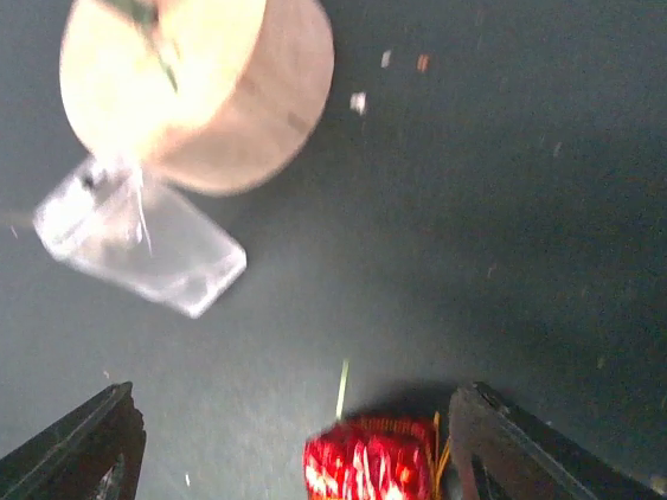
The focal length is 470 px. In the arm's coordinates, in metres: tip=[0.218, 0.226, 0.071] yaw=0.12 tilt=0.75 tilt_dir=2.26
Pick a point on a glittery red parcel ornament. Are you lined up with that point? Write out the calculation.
Glittery red parcel ornament: at (373, 469)
Where the gripper would land if lowered vertically: (386, 372)
Error right in the image ≈ 0.006 m (measured in the arm's xy plane; from this camera angle, the point appears left of the landing spot)
Error up in the image ≈ -0.021 m
Image right, in the arm's axes = (cos(yaw), sin(yaw)) = (cos(0.12), sin(0.12)) = (0.993, 0.120)
Image up, in the arm's axes = (-sin(yaw), cos(yaw)) = (-0.120, 0.993)
Move = error right × image right + error up × image up = 0.006 × (0.993, 0.120) + (-0.021) × (-0.120, 0.993) = (0.008, -0.020) m
New position = tip + move = (0.218, 0.226) + (0.008, -0.020) = (0.226, 0.206) m
Distance to move = √(0.008² + (-0.020)²) = 0.022 m
Lined up (within 0.02 m)? 0.022 ≥ 0.02, so no
